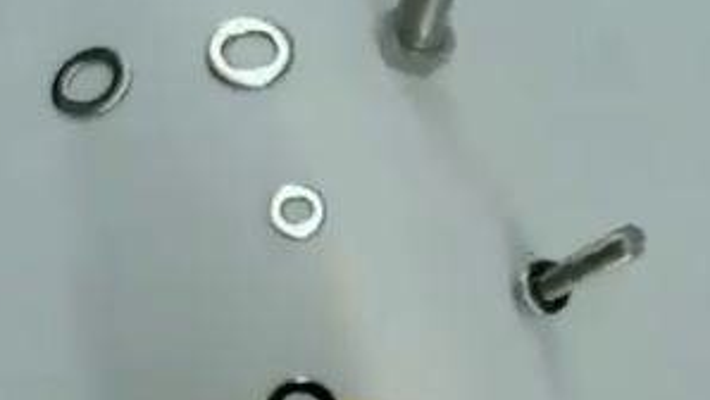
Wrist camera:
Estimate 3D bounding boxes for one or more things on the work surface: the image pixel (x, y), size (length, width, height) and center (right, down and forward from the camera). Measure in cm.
silver metal bolt: [546, 286]; [1.7, 1.4, 5.8]; [6.6, 2.1, 14.1] cm

